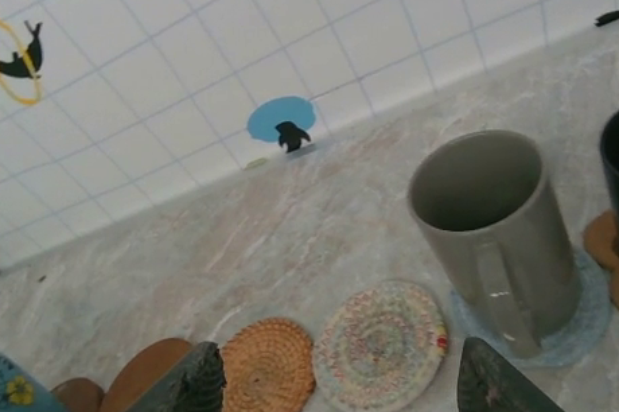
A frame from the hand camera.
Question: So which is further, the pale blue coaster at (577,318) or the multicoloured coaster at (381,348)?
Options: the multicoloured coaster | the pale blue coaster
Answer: the multicoloured coaster

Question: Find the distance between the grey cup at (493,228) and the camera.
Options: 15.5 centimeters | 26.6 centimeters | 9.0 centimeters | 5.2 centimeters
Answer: 26.6 centimeters

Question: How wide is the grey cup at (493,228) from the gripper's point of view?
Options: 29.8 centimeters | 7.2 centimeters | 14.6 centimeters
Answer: 7.2 centimeters

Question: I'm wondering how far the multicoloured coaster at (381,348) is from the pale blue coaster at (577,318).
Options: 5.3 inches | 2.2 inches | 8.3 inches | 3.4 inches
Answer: 5.3 inches

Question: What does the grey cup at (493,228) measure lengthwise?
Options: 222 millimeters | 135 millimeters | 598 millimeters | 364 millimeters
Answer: 135 millimeters

